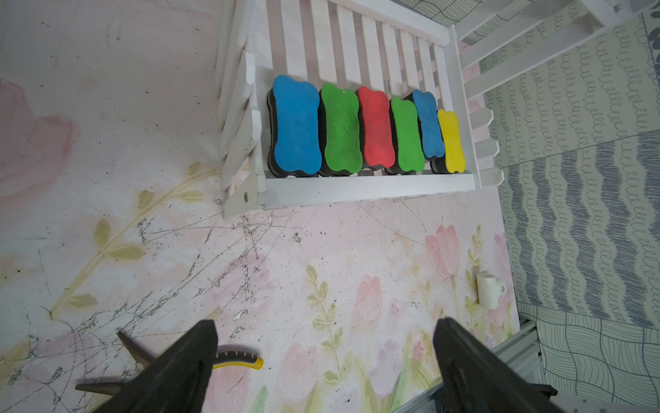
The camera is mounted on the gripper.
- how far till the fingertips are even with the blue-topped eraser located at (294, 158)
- 10.4 centimetres
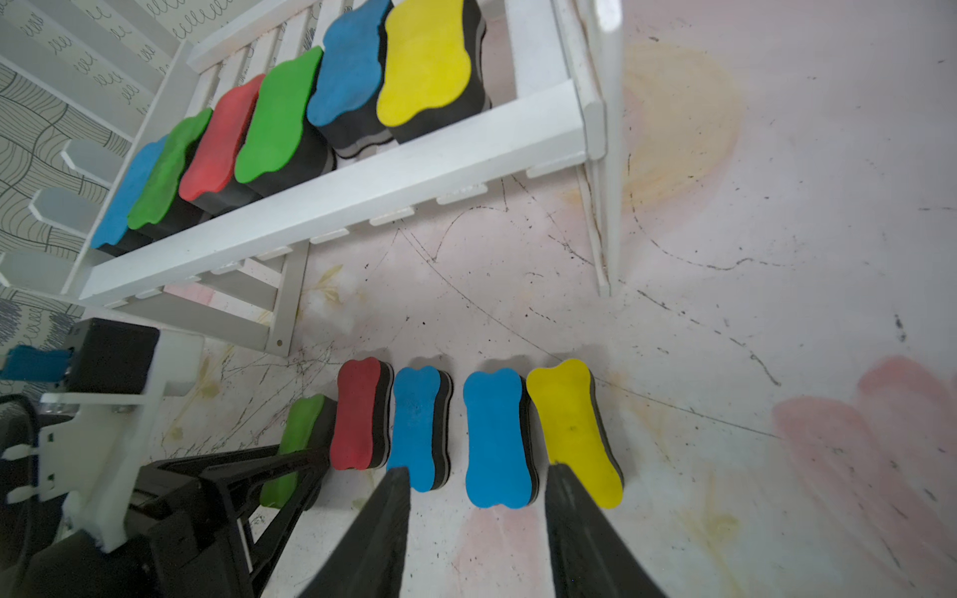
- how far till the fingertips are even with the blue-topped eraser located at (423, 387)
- 11.3 centimetres
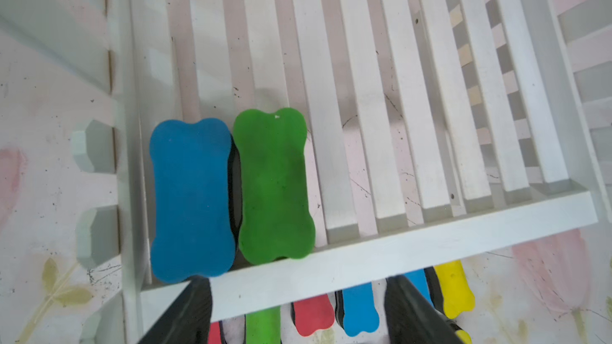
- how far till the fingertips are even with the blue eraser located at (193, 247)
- 3.3 centimetres
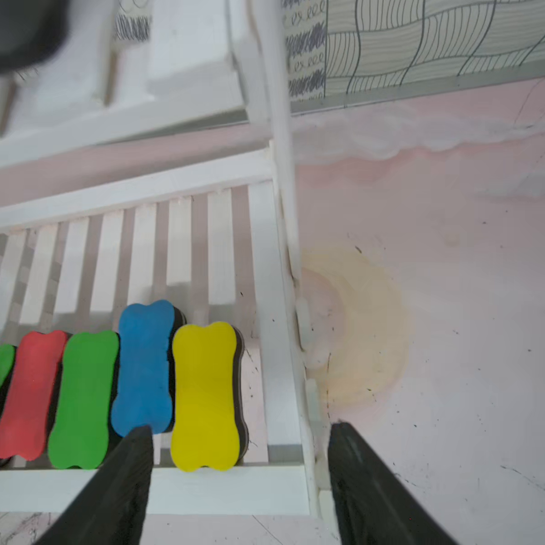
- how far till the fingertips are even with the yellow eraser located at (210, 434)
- 4.5 centimetres
